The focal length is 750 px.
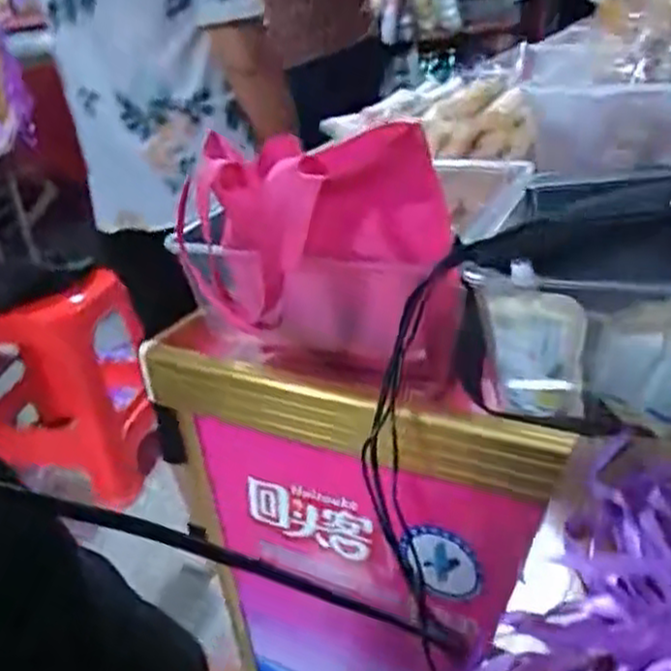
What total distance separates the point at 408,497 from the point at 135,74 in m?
0.766

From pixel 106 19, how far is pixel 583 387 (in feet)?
2.907

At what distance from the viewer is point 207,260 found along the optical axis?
0.689 meters

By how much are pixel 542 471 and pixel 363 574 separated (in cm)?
28.8

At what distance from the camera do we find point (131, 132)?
1.140 metres

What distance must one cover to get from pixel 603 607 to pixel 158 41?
0.974 m

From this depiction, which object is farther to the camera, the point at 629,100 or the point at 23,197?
the point at 23,197

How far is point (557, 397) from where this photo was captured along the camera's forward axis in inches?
24.02

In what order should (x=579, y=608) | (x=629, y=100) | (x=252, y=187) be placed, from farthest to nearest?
(x=629, y=100) → (x=252, y=187) → (x=579, y=608)

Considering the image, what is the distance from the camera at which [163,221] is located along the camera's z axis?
3.737ft

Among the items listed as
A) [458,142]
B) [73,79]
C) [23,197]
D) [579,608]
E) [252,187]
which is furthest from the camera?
[23,197]

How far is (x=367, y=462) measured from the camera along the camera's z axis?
0.616m

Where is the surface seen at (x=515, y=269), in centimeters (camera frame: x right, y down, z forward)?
(13.3, -4.8, 55.3)

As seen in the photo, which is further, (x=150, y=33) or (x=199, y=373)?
(x=150, y=33)

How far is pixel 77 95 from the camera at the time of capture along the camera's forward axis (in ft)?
3.859

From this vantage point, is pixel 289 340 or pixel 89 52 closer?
pixel 289 340

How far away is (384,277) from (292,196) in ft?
0.354

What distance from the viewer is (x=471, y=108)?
941mm

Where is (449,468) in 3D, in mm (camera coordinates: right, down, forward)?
(97, 113, 638)

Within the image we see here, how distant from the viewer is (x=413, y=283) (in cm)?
63.1

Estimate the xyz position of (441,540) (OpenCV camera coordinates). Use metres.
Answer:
(0.099, 0.193, 0.706)

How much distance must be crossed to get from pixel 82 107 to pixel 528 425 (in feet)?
3.027

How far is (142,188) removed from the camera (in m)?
1.151
